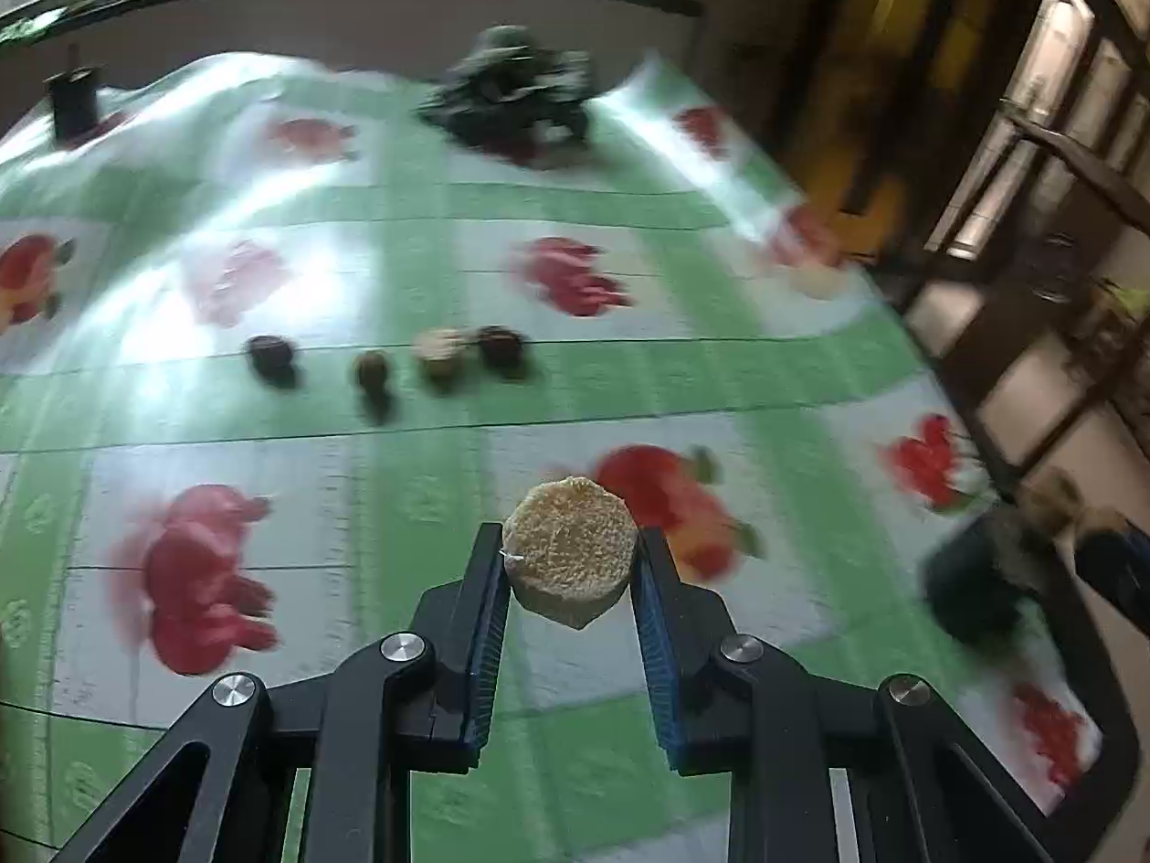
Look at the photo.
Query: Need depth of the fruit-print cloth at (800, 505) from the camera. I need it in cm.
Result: 27.8 cm
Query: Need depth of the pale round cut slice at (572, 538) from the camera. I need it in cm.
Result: 10.8 cm
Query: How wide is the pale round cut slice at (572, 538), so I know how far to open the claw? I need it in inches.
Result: 1.0 in
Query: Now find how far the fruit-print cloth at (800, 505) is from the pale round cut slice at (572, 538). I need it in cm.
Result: 21.1 cm
